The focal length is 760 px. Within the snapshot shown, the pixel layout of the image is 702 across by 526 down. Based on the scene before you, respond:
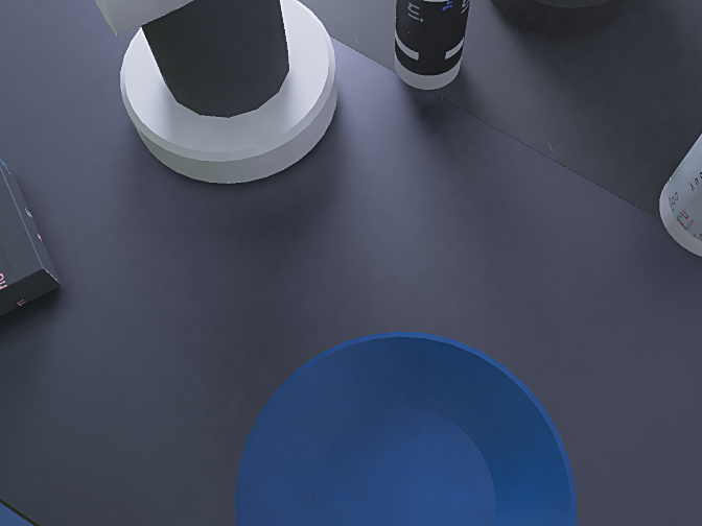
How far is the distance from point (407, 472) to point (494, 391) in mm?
64

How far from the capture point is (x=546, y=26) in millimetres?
511

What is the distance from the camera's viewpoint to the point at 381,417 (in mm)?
419

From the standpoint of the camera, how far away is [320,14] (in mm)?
536

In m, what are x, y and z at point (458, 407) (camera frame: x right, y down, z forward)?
(0.059, 0.080, 0.416)

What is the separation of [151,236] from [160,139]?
6.1cm

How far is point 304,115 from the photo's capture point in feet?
1.516

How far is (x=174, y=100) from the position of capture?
18.49 inches

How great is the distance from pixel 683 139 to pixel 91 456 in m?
0.410

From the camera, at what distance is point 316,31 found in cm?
48.7

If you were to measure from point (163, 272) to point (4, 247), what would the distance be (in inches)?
3.60

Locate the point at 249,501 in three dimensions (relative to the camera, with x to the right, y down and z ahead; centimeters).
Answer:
(-5.2, 12.2, 38.6)

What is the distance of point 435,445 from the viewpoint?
1.352ft

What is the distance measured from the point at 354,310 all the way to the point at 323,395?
0.192 feet

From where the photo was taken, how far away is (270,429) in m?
0.401

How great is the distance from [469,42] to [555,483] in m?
0.299

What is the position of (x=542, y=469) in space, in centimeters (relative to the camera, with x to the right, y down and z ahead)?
(9.9, 10.7, 39.2)

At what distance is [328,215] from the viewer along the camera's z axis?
0.474m
